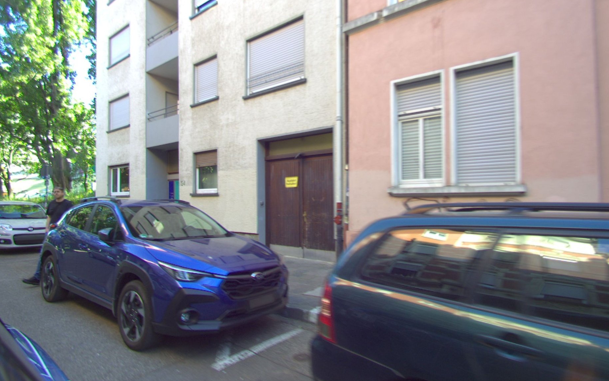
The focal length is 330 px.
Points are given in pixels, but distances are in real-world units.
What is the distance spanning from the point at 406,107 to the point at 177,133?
778 centimetres

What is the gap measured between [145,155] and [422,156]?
33.5 feet

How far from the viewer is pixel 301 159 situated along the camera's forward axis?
8.12 m

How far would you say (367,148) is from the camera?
6.45 meters

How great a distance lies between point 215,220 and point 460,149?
412 centimetres

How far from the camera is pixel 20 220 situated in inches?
379

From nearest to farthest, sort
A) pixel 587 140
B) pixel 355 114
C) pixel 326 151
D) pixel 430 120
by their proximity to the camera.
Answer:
pixel 587 140, pixel 430 120, pixel 355 114, pixel 326 151

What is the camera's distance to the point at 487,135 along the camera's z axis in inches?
209

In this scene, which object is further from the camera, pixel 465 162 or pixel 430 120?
pixel 430 120

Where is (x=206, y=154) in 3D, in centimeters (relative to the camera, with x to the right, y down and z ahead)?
(-301, -109, 1006)

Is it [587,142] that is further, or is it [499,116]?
[499,116]

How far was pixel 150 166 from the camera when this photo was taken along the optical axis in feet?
40.6

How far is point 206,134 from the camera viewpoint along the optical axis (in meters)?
9.95

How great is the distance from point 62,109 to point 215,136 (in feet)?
53.7

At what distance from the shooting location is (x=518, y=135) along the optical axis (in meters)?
5.11

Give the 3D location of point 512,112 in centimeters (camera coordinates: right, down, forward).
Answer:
(319, -117, 513)

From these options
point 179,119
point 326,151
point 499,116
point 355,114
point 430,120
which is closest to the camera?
point 499,116

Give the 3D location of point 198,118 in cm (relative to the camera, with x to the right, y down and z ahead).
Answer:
(-331, -219, 1025)

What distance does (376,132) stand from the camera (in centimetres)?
632

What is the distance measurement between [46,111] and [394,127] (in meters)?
26.5

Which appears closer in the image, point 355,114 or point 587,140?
point 587,140

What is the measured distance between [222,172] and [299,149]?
2.66 m

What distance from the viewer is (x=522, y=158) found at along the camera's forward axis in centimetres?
494
